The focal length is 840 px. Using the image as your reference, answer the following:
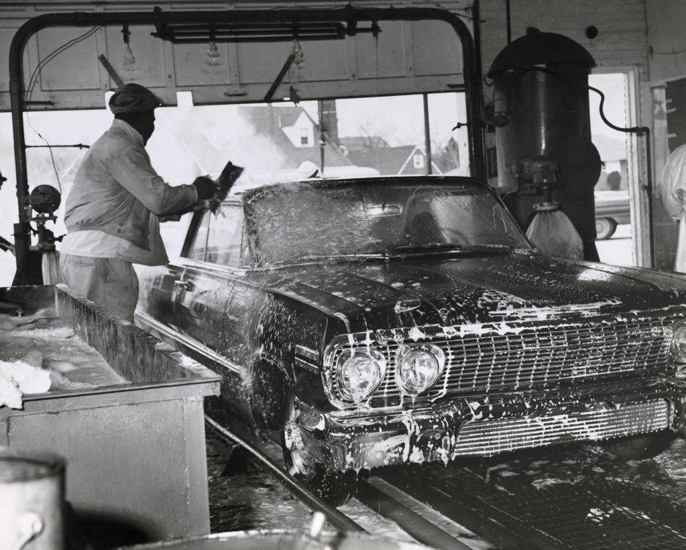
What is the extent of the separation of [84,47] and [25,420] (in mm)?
9245

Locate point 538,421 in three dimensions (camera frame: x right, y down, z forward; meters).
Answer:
(0.76, 0.57, 3.30)

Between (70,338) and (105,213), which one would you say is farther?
(105,213)

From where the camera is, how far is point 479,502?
345 cm

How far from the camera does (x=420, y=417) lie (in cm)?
315

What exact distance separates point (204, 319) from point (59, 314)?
44.3 inches

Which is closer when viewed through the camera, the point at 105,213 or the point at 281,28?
the point at 105,213

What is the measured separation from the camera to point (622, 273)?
3889 mm

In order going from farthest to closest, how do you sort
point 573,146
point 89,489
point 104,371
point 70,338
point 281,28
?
point 281,28 → point 573,146 → point 70,338 → point 104,371 → point 89,489

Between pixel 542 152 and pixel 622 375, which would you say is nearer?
pixel 622 375

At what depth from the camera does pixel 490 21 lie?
1094 centimetres

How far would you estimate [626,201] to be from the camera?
1209cm

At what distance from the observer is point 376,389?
125 inches

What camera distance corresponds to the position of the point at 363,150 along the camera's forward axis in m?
11.3

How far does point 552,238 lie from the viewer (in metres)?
6.66

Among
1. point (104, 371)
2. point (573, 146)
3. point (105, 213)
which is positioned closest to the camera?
point (104, 371)

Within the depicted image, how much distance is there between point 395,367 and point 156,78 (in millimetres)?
8049

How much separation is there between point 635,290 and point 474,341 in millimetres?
838

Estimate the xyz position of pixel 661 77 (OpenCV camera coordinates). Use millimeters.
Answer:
(4274, -2650, 11336)

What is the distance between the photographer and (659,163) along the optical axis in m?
11.3

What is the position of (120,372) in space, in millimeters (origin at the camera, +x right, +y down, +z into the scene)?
(-794, 348, 3012)

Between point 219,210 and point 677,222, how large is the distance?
302 inches

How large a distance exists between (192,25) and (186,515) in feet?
27.4
